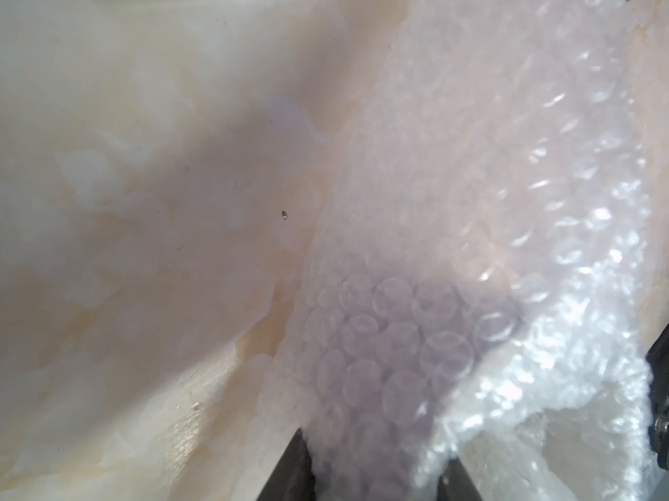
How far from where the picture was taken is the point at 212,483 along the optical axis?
0.130 m

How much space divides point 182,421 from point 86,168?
0.278 ft

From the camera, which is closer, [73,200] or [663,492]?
[73,200]

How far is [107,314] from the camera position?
11.2 centimetres

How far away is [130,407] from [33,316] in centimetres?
3.9

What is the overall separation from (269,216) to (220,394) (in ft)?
0.214

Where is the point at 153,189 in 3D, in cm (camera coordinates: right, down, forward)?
(-5.8, -1.8, 11.4)

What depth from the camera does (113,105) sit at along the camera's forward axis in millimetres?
108

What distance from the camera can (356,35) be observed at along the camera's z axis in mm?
135

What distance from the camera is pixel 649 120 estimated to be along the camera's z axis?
235 mm

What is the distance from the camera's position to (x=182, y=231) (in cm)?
11.8

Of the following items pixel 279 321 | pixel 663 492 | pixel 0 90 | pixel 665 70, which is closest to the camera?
pixel 0 90

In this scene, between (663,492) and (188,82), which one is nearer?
(188,82)

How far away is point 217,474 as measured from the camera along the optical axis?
131 mm

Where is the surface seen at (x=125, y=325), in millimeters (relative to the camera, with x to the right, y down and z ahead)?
(-67, 23, 115)

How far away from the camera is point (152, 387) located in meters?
0.119

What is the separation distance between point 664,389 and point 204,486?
37.3 centimetres

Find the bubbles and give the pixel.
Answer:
(398, 343)
